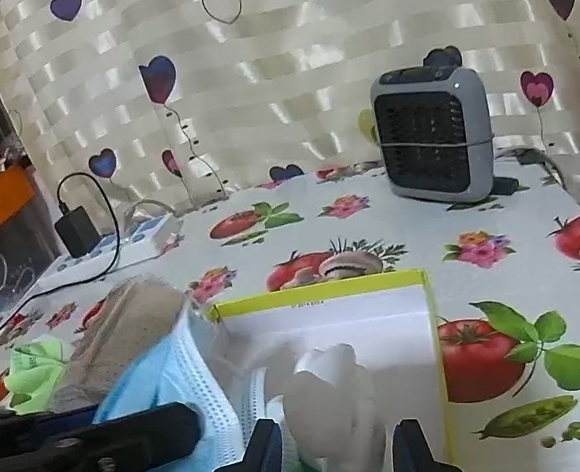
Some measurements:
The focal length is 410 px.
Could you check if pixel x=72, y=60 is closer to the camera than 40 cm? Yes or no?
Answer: No
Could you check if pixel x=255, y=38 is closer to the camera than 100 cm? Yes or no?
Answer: Yes
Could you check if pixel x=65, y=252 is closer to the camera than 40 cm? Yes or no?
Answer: No
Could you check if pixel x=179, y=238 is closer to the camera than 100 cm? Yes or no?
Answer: Yes
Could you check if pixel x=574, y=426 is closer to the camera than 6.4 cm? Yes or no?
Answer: No
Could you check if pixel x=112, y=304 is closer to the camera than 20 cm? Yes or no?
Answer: No
